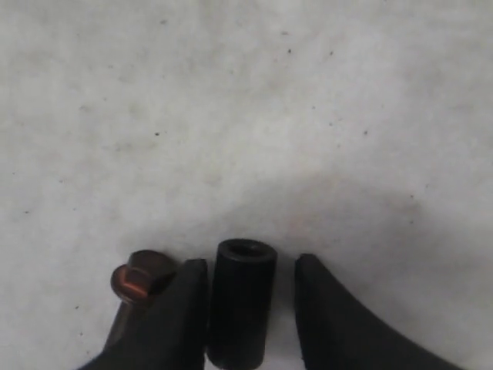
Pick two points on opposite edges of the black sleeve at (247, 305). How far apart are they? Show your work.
Real size ≈ 1.7 cm
Opposite edges: (210, 300), (269, 309)
Size in the image = √((269 - 210)² + (309 - 300)²) = 60 px
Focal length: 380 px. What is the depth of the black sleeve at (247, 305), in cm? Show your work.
Distance from the camera = focal length × real size / size in the image = 380 × 1.7 / 60 = 10.8 cm
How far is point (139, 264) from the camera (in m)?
0.110
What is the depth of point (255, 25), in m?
0.109
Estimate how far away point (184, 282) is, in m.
0.094
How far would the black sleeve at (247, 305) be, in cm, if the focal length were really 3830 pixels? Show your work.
Distance from the camera = focal length × real size / size in the image = 3830 × 1.7 / 60 = 108.5 cm
